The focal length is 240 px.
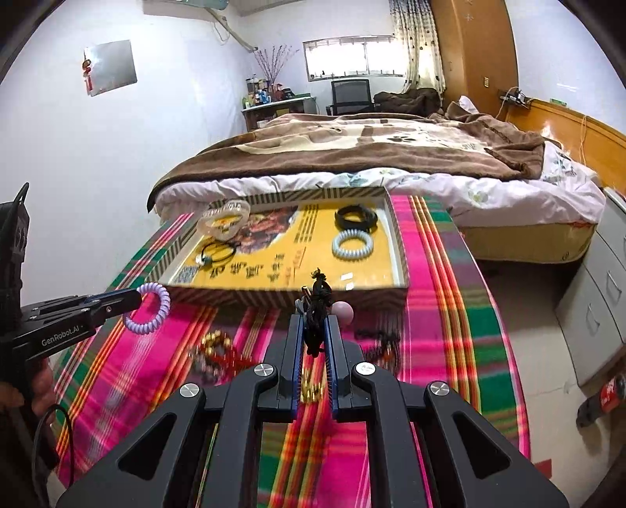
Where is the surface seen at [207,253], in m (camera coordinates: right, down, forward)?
(-0.162, -0.015, 0.352)

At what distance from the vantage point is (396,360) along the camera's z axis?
0.590 feet

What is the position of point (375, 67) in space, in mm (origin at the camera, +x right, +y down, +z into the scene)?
(737, -2232, 2011)

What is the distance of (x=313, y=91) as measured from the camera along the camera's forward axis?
7.533 ft

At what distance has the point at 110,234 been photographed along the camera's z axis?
3.479 ft

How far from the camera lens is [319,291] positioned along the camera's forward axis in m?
0.131

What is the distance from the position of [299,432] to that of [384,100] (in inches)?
102.66

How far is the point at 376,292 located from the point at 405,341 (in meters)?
0.054

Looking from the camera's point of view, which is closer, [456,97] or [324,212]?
[324,212]

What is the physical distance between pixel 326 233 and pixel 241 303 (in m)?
0.158

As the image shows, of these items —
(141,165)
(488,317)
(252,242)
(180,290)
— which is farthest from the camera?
(141,165)

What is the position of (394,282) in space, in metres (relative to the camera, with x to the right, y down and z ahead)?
(0.092, 0.022, 0.255)

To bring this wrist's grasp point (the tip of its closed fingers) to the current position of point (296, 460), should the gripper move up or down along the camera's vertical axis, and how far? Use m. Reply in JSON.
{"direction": "down", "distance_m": 0.110}

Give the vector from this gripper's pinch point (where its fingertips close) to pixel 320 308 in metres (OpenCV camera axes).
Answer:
(0.004, -0.013, -0.007)

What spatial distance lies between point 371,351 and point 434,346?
0.199 feet

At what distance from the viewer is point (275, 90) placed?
2266 mm

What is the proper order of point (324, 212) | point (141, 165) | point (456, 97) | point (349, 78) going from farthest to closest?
1. point (349, 78)
2. point (456, 97)
3. point (141, 165)
4. point (324, 212)

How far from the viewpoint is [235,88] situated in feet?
6.659

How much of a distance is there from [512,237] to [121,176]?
1.926 m

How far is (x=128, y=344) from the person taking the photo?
0.231 meters

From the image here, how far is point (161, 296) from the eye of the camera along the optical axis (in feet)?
0.584

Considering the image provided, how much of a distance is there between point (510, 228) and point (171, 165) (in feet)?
6.545

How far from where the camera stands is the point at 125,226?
1.165m

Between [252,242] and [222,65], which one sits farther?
[222,65]

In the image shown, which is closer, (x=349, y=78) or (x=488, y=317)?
(x=488, y=317)

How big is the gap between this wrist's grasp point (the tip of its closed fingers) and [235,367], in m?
0.113

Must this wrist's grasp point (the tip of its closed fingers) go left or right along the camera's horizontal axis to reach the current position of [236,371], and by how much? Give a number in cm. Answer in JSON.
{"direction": "left", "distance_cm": 6.9}
